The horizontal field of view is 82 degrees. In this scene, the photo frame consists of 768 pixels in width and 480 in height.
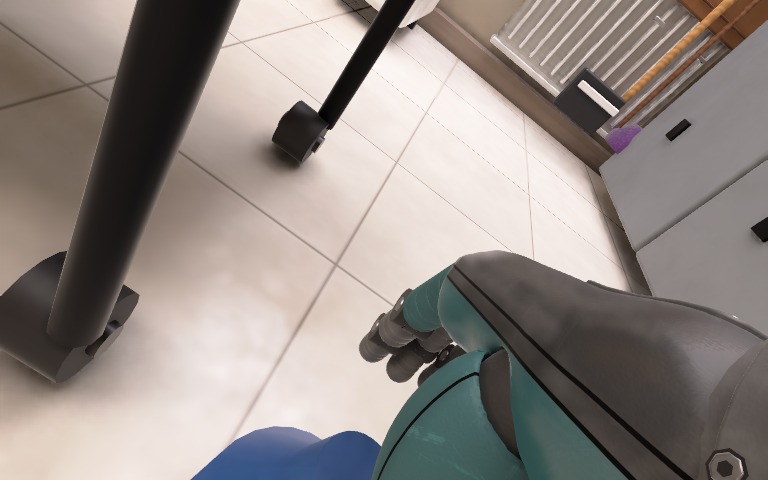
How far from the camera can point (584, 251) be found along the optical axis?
1368 mm

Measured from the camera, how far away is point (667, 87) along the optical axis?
1919mm

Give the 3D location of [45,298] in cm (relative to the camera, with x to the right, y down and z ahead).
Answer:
(-24.3, 4.2, 32.0)

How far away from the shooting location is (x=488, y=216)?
3.657ft

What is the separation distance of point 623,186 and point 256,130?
4.668ft

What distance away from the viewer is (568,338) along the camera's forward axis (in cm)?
7.3

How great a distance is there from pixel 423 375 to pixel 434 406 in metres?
0.132

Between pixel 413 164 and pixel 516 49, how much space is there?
125.7 cm

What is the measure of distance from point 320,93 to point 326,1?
69.4cm

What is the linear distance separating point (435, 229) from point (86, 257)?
0.711 metres

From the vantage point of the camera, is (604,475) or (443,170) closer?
(604,475)

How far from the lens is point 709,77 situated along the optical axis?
1628 millimetres

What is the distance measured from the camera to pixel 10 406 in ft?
1.117

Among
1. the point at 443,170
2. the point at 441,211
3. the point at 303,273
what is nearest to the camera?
the point at 303,273

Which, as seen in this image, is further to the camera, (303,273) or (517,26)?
(517,26)

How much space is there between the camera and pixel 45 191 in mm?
472

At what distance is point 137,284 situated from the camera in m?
0.463

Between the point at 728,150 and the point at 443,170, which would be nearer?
the point at 443,170

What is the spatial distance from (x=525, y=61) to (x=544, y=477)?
220.0 cm

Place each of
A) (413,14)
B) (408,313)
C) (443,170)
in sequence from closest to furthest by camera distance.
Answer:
1. (408,313)
2. (443,170)
3. (413,14)

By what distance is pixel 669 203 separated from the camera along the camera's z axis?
4.480 ft

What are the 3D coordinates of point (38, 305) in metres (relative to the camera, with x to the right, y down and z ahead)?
(-0.247, 0.047, 0.318)

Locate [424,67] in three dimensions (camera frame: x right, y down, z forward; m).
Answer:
(0.154, -0.657, 1.696)
